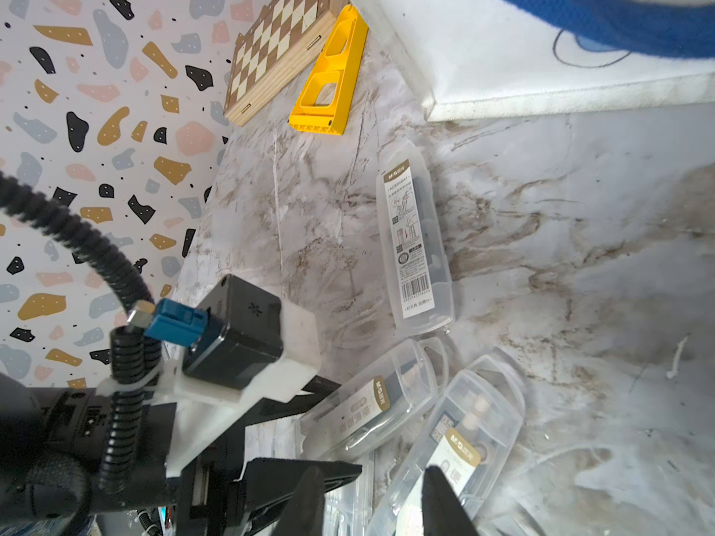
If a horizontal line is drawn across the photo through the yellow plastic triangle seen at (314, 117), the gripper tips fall below it.
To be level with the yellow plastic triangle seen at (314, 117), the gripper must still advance 33.8cm.
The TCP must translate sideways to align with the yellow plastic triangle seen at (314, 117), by 6.5cm to the left.
